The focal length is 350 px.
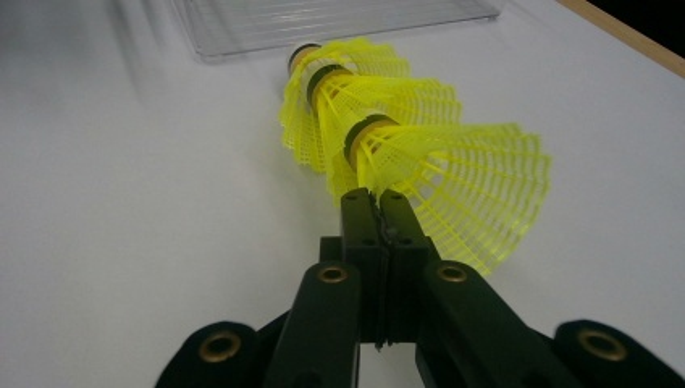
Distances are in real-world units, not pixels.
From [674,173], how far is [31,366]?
325 millimetres

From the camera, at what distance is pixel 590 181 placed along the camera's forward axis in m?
0.197

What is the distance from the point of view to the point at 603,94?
0.833 ft

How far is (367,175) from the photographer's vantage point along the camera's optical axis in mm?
109

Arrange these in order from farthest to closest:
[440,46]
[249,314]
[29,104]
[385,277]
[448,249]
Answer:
[440,46]
[29,104]
[448,249]
[249,314]
[385,277]

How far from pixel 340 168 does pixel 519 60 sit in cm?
20.7

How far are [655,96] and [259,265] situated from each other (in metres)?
0.312

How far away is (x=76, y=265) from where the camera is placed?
0.132 m

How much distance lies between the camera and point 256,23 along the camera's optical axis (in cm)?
24.6

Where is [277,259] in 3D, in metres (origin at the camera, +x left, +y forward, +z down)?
(0.026, 0.144, 0.026)

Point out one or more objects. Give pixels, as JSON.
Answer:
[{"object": "yellow mesh", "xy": [451, 177]}]

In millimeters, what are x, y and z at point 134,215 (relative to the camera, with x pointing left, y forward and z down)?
(87, 147, 9)

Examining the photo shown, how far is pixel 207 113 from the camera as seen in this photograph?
189 millimetres

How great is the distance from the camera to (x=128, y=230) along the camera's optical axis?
143mm

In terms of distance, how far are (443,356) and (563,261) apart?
0.128 meters

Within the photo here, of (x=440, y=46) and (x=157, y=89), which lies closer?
(x=157, y=89)

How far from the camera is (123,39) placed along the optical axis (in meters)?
0.217

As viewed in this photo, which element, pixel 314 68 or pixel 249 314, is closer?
pixel 249 314
